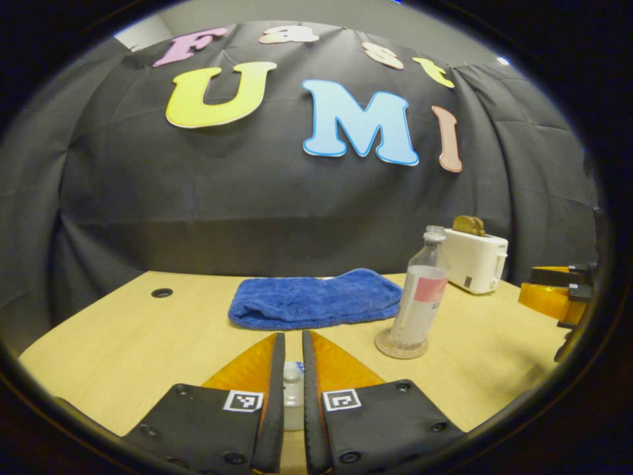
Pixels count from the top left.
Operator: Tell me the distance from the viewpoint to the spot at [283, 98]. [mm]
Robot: Relative to the camera, the spot at [283, 98] sits at a depth of 502 mm.
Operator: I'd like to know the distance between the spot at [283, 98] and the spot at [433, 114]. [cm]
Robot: The 3D distance between the spot at [283, 98] and the spot at [433, 114] comes to 55.0 cm.
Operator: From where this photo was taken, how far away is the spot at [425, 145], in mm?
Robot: The estimated depth of the spot at [425, 145] from the camera is 587 mm.
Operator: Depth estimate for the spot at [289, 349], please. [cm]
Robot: The distance between the lens and the spot at [289, 349] is 28.3 cm.
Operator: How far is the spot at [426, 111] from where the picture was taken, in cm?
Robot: Measured from the camera, the spot at [426, 111] is 56.9 cm away.
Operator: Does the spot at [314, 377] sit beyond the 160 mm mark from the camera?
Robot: nope
